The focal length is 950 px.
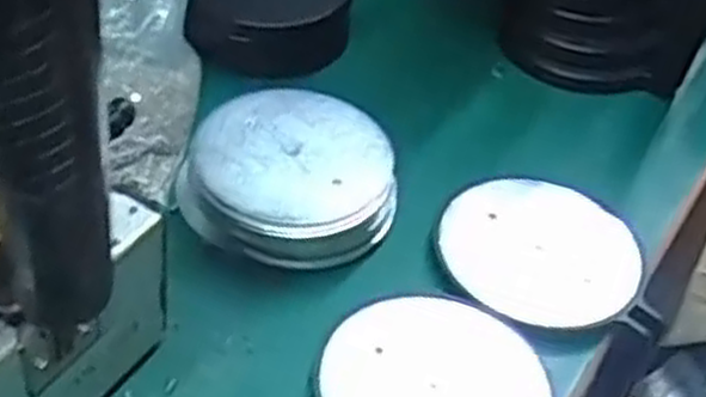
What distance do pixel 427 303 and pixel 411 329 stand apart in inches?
0.68

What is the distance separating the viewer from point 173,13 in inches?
19.72

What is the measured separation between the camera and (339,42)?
1.867 ft

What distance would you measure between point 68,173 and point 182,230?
0.666ft

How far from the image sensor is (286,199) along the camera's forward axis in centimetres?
43.2

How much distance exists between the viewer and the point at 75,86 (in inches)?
9.60

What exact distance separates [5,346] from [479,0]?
1.271 feet

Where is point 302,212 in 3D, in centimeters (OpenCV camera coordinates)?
(-2.3, 0.6, 43.0)

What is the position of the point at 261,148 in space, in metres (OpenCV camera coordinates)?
(-0.045, -0.024, 0.455)

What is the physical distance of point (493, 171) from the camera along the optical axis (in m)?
0.514

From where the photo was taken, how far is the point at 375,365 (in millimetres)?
411

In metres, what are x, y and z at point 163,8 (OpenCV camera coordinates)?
(-0.099, -0.099, 0.494)

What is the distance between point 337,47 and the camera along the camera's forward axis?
22.38 inches

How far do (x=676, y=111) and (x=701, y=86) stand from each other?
0.027 m

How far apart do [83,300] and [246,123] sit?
182 millimetres

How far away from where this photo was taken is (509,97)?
1.861ft

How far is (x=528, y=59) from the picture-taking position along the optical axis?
0.587m

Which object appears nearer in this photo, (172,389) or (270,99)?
(172,389)

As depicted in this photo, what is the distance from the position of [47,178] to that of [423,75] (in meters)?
0.346
